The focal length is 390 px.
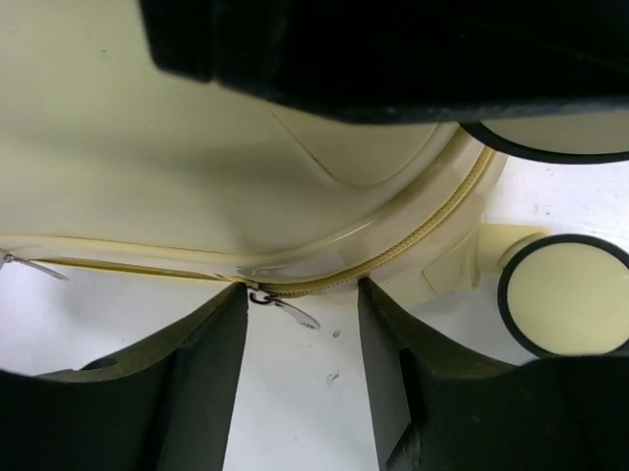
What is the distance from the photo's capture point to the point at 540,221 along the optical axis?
0.723 feet

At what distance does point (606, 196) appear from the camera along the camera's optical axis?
209 mm

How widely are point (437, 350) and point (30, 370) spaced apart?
0.478 meters

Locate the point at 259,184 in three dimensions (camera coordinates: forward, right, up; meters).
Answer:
(0.103, -0.015, 0.014)

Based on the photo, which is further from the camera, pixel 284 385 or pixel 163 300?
pixel 163 300

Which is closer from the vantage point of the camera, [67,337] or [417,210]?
[417,210]

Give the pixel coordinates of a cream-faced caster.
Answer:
(565, 299)

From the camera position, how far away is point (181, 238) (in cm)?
13.9

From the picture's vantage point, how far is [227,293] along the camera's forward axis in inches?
5.07

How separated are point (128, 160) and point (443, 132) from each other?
3.33 inches

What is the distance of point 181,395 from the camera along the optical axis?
7.7 cm

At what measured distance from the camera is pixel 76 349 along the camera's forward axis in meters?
0.384

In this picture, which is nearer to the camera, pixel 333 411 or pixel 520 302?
pixel 520 302

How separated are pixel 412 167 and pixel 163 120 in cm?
6.3

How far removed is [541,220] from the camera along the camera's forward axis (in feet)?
0.722

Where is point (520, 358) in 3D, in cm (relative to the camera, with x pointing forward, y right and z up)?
(19.9, 10.5, -6.2)

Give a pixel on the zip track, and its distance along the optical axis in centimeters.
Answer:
[429, 225], 12.9 centimeters

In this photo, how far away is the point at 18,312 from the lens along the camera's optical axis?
0.470m

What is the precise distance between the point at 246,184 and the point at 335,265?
1.74 inches
